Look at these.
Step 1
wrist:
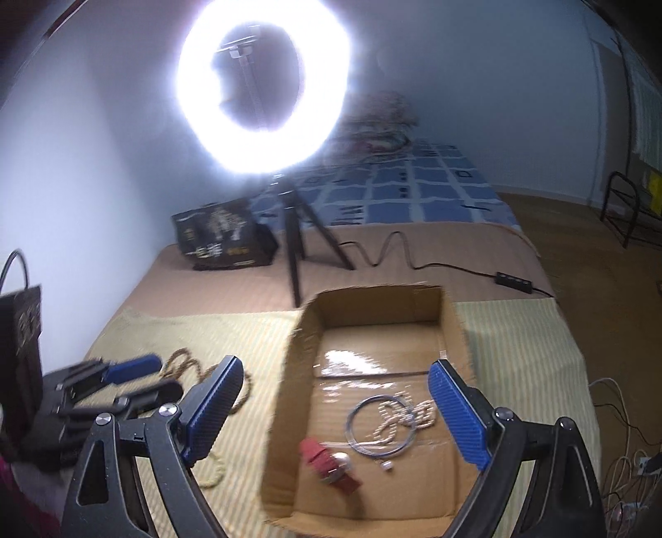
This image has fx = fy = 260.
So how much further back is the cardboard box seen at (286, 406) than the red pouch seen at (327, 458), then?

5.9 cm.

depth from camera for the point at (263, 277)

49.0 cm.

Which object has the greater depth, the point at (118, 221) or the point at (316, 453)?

The point at (118, 221).

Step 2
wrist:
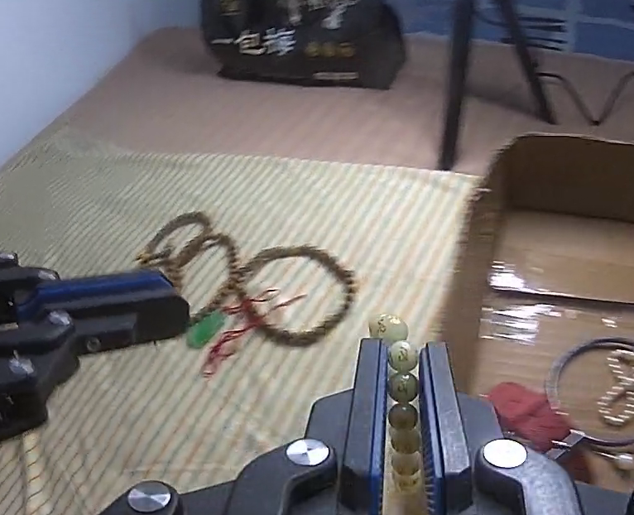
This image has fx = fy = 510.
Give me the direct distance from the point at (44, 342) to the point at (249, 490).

8.3 cm.

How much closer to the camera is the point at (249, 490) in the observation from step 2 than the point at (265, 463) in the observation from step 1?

9.8 cm.

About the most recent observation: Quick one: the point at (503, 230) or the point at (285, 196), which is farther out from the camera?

The point at (285, 196).

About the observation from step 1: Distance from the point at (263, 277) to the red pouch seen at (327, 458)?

38.1 cm.

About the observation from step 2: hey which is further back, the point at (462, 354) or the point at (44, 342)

The point at (462, 354).

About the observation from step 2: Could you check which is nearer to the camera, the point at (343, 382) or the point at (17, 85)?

The point at (343, 382).

